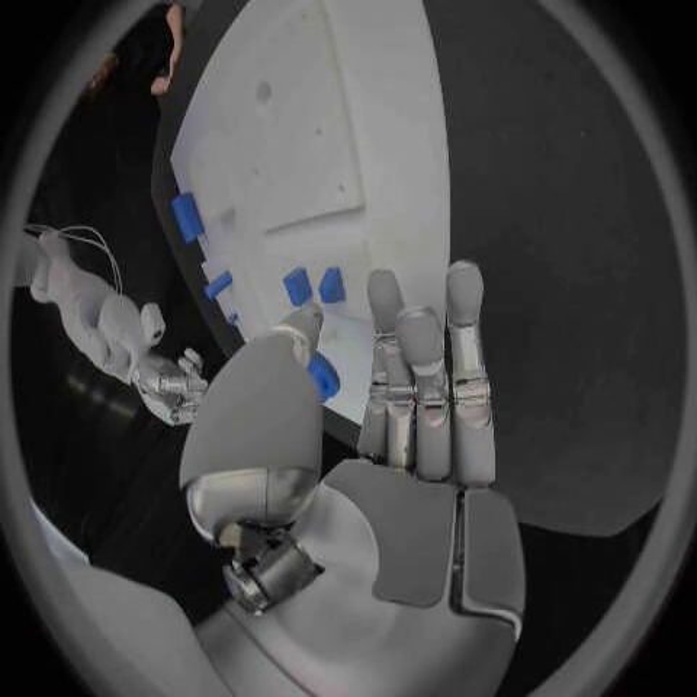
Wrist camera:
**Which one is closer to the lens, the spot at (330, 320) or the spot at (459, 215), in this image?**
The spot at (459, 215) is closer.

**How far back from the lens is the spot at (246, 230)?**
Somewhere near 18.0 centimeters.

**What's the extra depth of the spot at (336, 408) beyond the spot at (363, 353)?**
Around 11.4 centimeters deeper.

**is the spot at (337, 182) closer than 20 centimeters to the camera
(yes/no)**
yes

